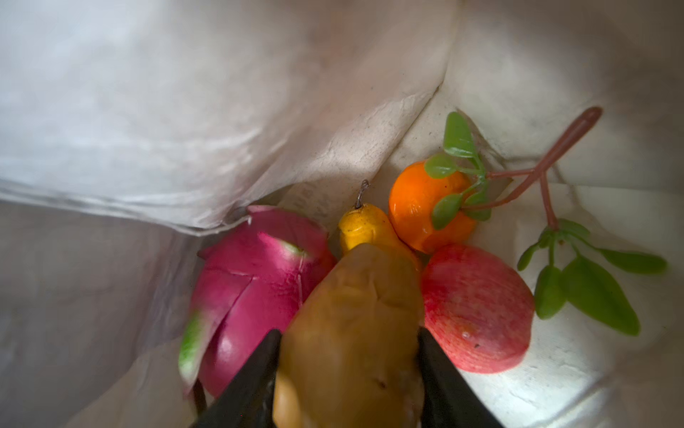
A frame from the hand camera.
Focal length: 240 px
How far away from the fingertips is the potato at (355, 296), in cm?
2.4
